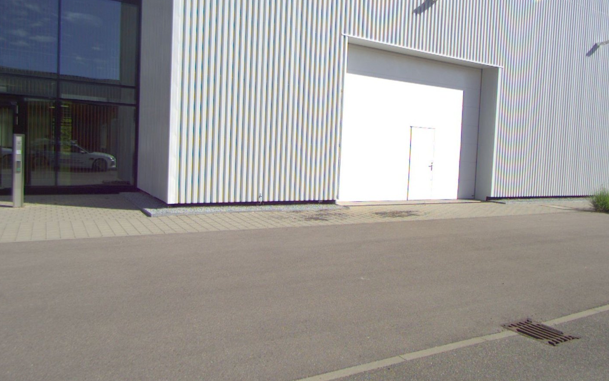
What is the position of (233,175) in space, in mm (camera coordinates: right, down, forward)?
(-1687, -327, 10037)

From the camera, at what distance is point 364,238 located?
25.0 ft

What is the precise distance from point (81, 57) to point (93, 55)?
35 centimetres

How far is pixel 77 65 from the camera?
11.3m

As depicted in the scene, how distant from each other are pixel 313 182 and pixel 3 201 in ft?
23.9

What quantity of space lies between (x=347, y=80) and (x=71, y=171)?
26.8 feet

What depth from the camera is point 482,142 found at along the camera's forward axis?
49.7 ft

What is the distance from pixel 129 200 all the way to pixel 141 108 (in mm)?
2783

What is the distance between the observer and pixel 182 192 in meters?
9.44

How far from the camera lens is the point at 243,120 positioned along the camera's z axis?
9.98 metres

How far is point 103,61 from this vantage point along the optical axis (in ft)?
38.0

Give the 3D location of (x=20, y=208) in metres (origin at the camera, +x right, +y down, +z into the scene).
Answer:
(-5.86, 0.35, 8.46)

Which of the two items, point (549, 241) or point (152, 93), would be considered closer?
point (549, 241)

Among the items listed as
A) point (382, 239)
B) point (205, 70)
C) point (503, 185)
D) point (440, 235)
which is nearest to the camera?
point (382, 239)

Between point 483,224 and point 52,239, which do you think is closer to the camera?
point 52,239

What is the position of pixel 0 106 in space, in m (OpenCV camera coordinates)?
(-7.84, -2.07, 10.41)

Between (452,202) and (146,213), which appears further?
(452,202)

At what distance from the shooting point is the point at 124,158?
481 inches

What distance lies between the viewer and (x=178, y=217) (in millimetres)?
8315

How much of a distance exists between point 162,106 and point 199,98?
91 cm

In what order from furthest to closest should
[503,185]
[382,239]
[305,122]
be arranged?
[503,185] > [305,122] > [382,239]

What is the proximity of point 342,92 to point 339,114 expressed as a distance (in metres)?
1.01

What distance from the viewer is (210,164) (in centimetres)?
967
